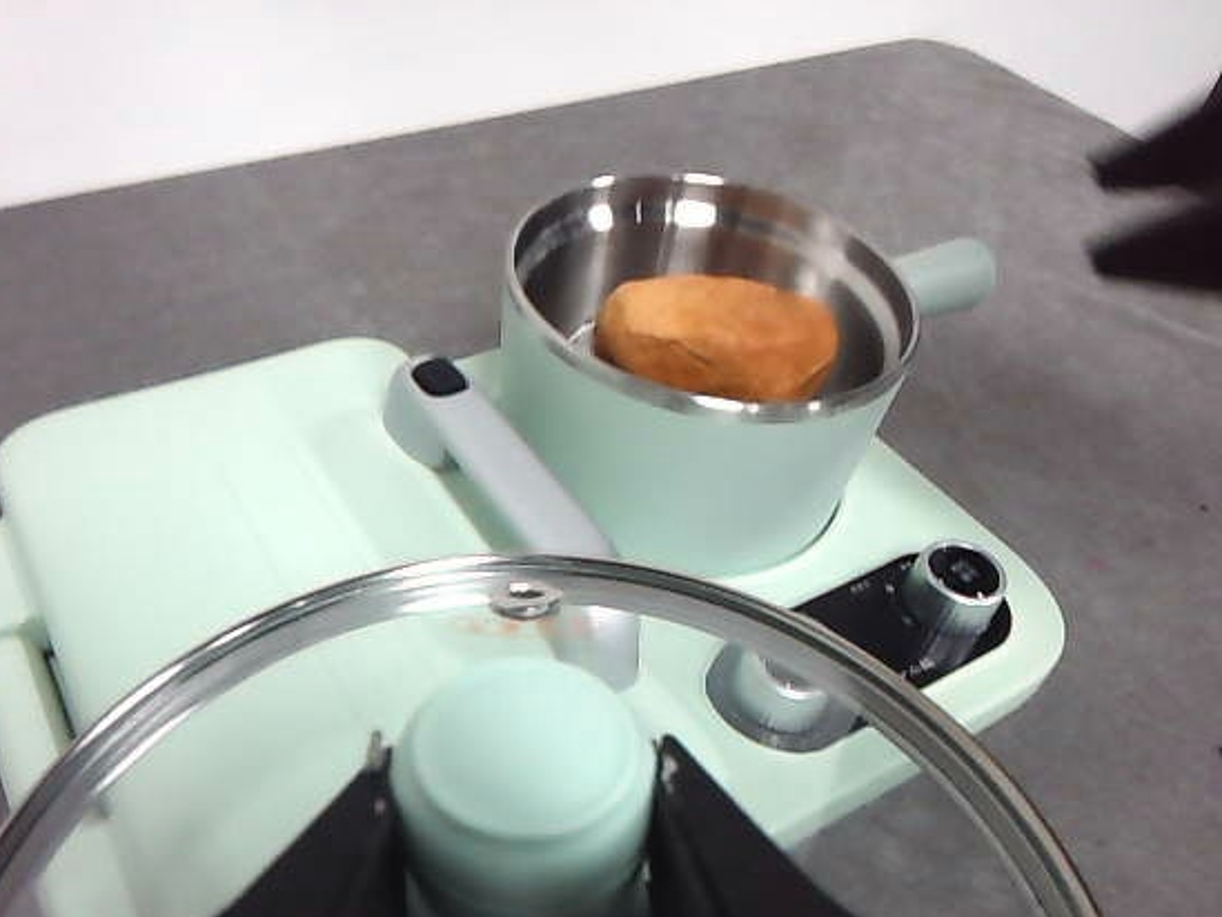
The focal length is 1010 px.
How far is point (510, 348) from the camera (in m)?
0.382
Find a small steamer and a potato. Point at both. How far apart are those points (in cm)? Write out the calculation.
Small steamer: at (711, 446), depth ≈ 34.3 cm
Potato: at (720, 334), depth ≈ 37.3 cm
Difference in the image plane ≈ 4.5 cm
Depth difference = 37.3 − 34.3 = 3.0 cm
Distance = √(difference in the image plane² + depth difference²) = √(4.5² + 3.0²) = 5.4 cm
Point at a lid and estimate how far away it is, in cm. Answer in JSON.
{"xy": [510, 826], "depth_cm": 10.2}
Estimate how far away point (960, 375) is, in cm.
59.6
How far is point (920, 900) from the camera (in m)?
0.342
